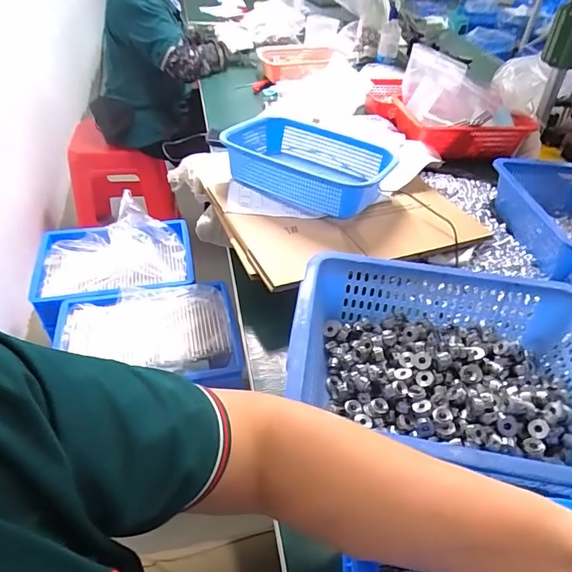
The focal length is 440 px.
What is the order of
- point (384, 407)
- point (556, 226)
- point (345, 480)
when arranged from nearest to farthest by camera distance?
point (345, 480) < point (384, 407) < point (556, 226)

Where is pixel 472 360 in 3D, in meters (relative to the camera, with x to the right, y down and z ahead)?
(0.222, 0.089, 0.530)

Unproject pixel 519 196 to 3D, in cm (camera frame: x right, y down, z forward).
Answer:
(45.3, -17.4, 86.2)

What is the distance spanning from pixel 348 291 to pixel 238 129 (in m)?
0.41

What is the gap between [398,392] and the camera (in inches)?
20.13

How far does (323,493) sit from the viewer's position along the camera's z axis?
0.30 meters

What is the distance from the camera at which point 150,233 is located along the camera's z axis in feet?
4.36

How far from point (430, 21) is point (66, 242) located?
165.4cm

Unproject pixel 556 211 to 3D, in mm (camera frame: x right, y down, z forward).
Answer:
(561, -155, 919)

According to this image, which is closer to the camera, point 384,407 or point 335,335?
point 384,407

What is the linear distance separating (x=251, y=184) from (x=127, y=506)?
63.3 centimetres

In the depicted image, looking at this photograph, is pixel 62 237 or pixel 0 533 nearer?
pixel 0 533

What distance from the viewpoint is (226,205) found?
2.426ft

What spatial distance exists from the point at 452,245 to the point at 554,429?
0.33 m

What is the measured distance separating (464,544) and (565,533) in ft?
0.19

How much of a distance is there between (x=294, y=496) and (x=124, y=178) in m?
1.99

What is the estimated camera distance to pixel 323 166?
0.86m

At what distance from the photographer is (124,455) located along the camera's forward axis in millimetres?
240

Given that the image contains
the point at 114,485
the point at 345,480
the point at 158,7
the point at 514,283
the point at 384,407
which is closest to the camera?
the point at 114,485

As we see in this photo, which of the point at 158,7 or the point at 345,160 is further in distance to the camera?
the point at 158,7

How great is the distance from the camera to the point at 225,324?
111.8 cm

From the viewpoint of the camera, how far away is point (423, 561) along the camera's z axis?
0.944 ft

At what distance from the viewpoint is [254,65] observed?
1.56 meters
